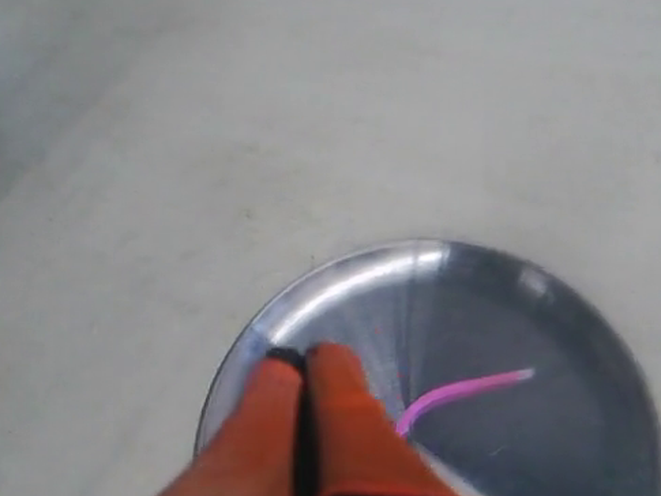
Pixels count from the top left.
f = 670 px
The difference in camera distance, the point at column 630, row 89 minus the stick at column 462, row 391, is 10.7 centimetres.
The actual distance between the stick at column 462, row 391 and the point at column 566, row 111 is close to 24.3 centimetres.
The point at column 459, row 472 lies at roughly 38.9 centimetres from the camera.
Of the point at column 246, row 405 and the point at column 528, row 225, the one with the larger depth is the point at column 528, row 225.
